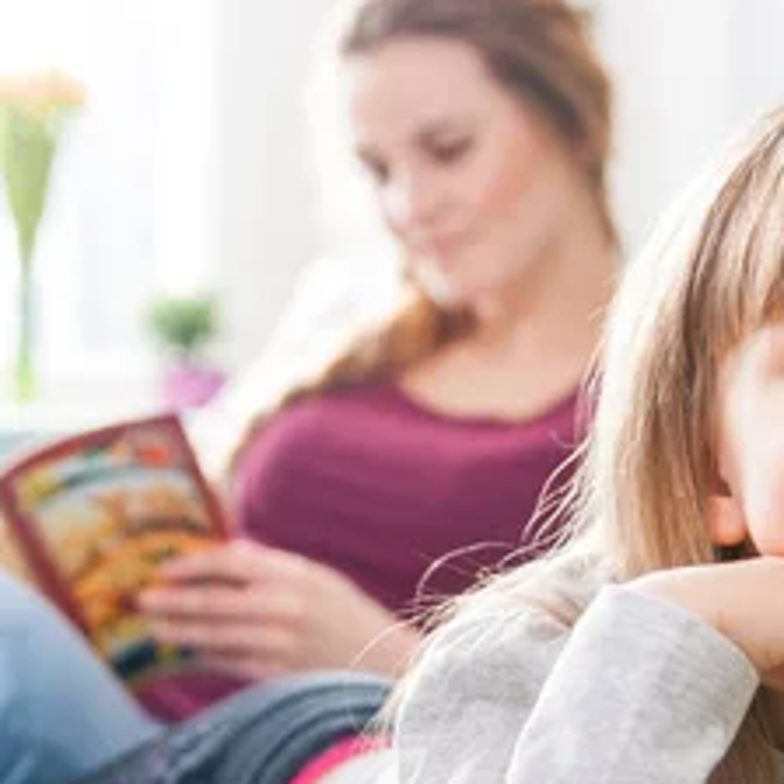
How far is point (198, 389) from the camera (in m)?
3.143
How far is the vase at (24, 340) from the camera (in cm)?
295.5
